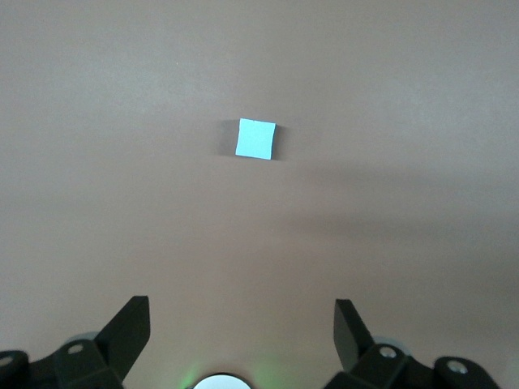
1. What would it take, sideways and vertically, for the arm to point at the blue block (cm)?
0.1 to the right, 13.6 up
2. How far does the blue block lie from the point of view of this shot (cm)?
51.6
